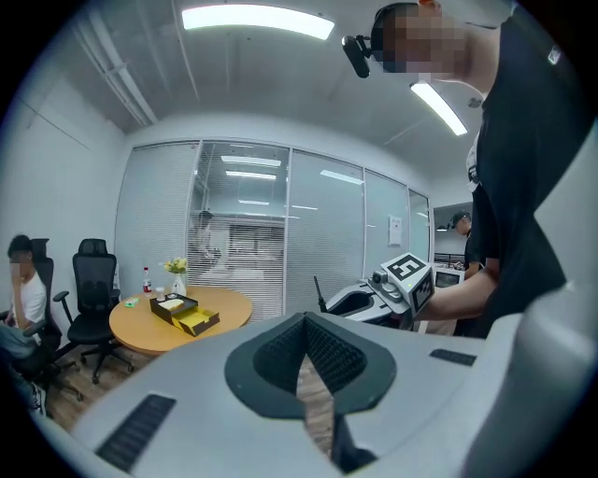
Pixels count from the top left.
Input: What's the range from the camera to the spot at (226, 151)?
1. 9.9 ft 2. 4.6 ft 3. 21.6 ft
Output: 2
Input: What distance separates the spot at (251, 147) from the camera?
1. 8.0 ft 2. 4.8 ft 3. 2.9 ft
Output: 2
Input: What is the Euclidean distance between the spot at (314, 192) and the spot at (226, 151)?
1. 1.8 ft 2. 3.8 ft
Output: 2
